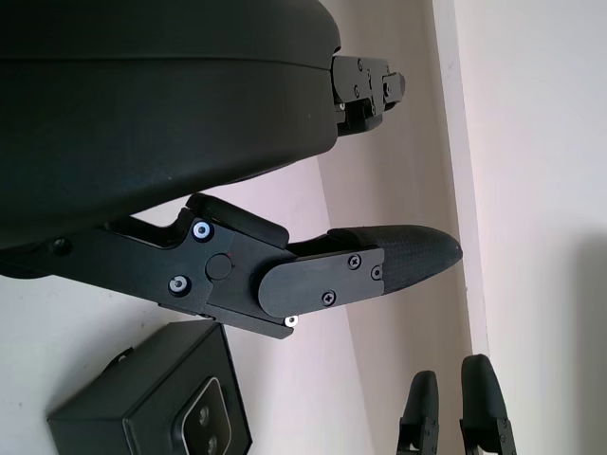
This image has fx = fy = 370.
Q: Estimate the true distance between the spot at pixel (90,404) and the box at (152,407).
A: 0.023 m
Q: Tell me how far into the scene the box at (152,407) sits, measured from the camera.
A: 0.132 m
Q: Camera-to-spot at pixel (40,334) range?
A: 0.135 m
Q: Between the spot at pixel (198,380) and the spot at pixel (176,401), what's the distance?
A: 0.016 m
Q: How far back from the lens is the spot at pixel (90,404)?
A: 0.133 m
